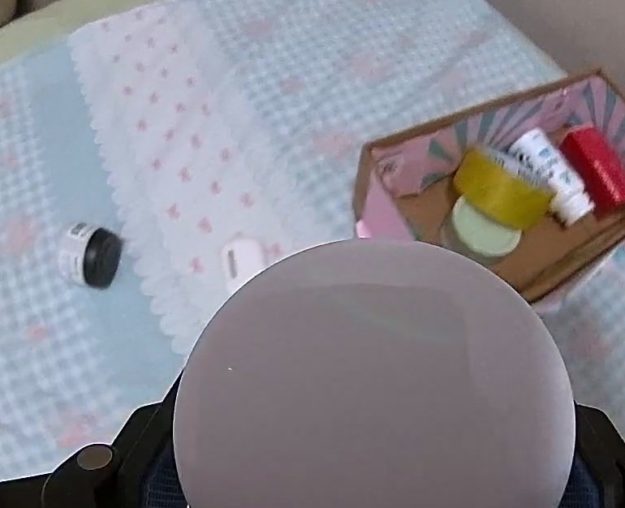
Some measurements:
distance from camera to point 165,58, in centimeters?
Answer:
The depth is 55.0 centimeters.
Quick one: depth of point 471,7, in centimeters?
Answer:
It's 62.1 centimeters away.
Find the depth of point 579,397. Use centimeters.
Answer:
About 38.9 centimeters from the camera.
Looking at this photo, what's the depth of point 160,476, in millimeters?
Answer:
I'd estimate 83 millimeters.
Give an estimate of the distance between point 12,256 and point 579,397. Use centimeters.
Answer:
Estimated: 54.9 centimeters.
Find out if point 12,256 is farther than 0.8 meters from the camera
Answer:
no
